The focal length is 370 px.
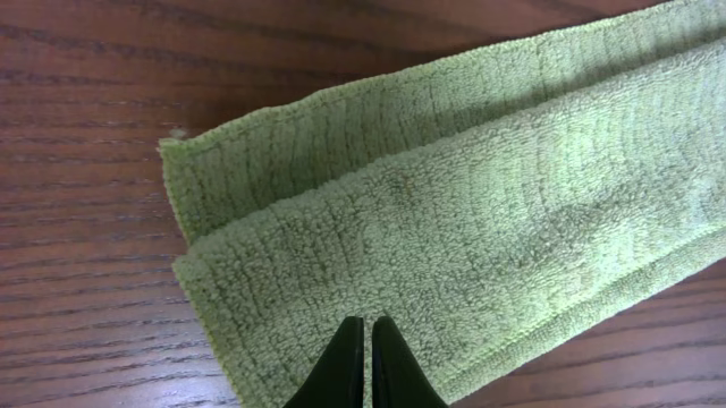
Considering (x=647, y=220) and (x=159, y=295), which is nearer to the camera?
(x=159, y=295)

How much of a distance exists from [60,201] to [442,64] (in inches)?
5.47

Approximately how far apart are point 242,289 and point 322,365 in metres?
0.057

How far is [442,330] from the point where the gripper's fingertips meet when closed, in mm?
51

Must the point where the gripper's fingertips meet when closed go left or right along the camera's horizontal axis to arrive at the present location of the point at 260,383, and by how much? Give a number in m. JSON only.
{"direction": "left", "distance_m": 0.033}

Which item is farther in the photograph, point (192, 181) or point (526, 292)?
point (526, 292)

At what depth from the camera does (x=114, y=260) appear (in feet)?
0.392

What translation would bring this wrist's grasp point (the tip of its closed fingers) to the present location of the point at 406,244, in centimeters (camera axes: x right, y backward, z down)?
(1.5, -3.4, -2.0)

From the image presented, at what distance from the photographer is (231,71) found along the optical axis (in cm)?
12.7

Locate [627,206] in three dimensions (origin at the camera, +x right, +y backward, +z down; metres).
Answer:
(0.112, -0.156, 0.001)

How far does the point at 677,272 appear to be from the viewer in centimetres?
16.4

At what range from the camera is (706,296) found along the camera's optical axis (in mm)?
186

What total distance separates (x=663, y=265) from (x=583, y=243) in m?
0.046

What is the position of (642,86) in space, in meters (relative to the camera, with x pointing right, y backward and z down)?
(0.120, -0.158, -0.051)

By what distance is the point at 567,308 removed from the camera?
14.9cm

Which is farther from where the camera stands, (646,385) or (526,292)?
(646,385)

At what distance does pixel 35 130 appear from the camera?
4.44 inches

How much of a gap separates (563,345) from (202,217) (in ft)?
0.523

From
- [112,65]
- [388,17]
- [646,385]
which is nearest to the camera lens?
[112,65]

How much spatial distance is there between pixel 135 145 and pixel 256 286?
61 mm

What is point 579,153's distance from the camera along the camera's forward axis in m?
0.151

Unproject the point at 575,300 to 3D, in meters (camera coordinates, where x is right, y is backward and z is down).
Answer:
(0.086, -0.150, 0.039)

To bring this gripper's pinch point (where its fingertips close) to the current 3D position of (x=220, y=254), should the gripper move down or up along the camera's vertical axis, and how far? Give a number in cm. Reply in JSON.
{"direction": "up", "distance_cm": 1.9}

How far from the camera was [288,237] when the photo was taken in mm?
118

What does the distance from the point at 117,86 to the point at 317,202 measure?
75mm

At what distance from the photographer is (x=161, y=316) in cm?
12.3

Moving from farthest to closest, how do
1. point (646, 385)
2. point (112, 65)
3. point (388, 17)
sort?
1. point (646, 385)
2. point (388, 17)
3. point (112, 65)
